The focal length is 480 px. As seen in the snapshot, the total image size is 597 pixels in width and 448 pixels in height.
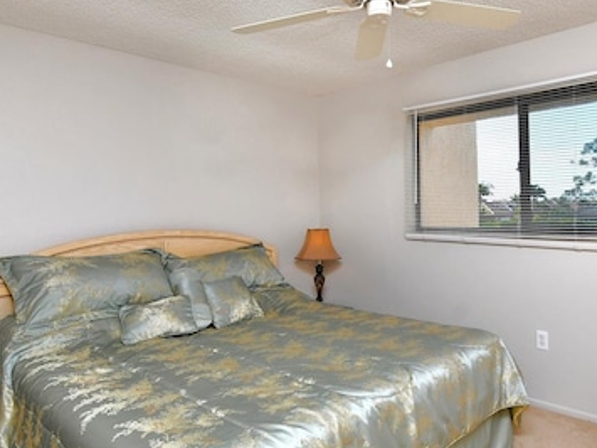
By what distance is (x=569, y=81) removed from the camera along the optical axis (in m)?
2.91

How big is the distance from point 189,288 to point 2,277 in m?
0.99

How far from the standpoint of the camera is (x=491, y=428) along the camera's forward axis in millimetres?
2496

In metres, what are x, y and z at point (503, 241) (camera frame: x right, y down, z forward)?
(1.45, 0.12, 3.28)

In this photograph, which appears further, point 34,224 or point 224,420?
point 34,224

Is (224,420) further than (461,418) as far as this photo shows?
No

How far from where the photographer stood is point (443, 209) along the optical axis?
3.70 m

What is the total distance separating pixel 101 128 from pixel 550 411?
354 centimetres

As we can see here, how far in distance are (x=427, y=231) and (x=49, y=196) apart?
270cm

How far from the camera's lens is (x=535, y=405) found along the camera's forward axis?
3.19 metres

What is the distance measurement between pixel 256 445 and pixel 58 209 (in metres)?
2.30

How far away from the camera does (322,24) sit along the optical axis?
2.86 metres

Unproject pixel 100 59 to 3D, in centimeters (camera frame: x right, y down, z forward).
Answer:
(-133, -112, 334)

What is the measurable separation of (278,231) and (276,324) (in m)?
1.56

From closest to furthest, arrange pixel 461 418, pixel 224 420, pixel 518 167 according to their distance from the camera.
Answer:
pixel 224 420
pixel 461 418
pixel 518 167

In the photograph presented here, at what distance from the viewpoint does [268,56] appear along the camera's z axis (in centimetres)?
350

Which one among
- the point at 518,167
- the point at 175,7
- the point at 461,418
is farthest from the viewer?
the point at 518,167

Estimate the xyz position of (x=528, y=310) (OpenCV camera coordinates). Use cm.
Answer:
(158, 58, 319)

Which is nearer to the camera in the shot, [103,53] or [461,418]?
[461,418]

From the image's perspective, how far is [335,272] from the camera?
180 inches

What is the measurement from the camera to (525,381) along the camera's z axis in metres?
3.27

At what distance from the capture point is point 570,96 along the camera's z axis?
9.69ft

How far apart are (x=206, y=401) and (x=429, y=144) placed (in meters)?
2.70
